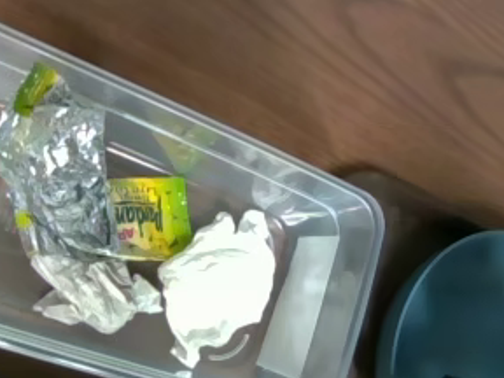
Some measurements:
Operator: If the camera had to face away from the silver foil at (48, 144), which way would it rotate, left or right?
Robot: right
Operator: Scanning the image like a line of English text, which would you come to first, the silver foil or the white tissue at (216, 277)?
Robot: the silver foil
